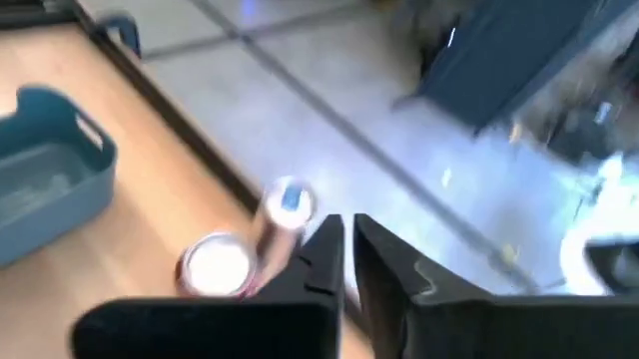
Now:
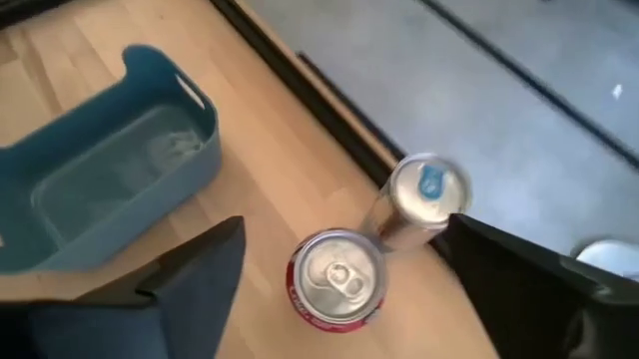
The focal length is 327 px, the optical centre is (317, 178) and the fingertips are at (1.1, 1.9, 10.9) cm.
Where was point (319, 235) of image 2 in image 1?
[206, 238]
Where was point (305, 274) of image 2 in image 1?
[192, 265]
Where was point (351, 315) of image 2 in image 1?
[231, 294]
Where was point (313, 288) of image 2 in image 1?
[199, 275]
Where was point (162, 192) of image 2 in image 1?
[44, 218]
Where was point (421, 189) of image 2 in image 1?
[284, 203]
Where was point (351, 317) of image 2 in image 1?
[231, 295]
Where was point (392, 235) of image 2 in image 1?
[266, 246]
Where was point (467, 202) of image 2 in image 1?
[315, 212]
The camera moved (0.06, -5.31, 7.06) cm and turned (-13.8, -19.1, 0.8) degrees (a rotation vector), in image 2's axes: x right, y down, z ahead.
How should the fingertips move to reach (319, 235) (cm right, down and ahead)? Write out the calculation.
Match in image 1: (206, 238)
Lens distortion: small
With the camera's turn undone = (206, 238) rotated by (13.8, 19.1, -0.8) degrees = (320, 158)
Disparity in y = 158 - 235 = -77 px
Pixels from centre = 158 - 178 = -20 px
Depth = (focal length * move down - pixels from centre * move ahead) / disparity = (327 * (-5.31) - (-20) * 7.06) / (-77) = (-1736.37 - (-141.2)) / (-77) = -1595.17 / (-77) = 20.7 cm
Right of the camera = (x - centre x) * depth / focal length = (319 - 317) * 20.7 / 327 = 0.1 cm
Down from the camera = (y - centre y) * depth / focal length = (235 - 178) * 20.7 / 327 = 3.6 cm
From the fingertips = (right, down, depth) - fingertips = (0.1, 3.6, 20.7) - (1.1, 1.9, 10.9) = (-1.0, 1.7, 9.8) cm
Would the fingertips close on that exact spot? no
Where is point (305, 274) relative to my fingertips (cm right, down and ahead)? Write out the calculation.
Match in image 1: (192, 265)
Lens distortion: small
With the camera's turn undone = (192, 265) rotated by (13.8, 19.1, -0.8) degrees = (310, 182)
Disparity in y = 182 - 274 = -92 px
Pixels from centre = 182 - 178 = 4 px
Depth = (focal length * move down - pixels from centre * move ahead) / disparity = (327 * (-5.31) - 4 * 7.06) / (-92) = (-1736.37 - 28.24) / (-92) = -1764.61 / (-92) = 19.2 cm
Right of the camera = (x - centre x) * depth / focal length = (305 - 317) * 19.2 / 327 = -0.7 cm
Down from the camera = (y - centre y) * depth / focal length = (274 - 178) * 19.2 / 327 = 5.6 cm
From the fingertips = (right, down, depth) - fingertips = (-0.7, 5.6, 19.2) - (1.1, 1.9, 10.9) = (-1.8, 3.7, 8.3) cm
Would the fingertips close on that exact spot? no
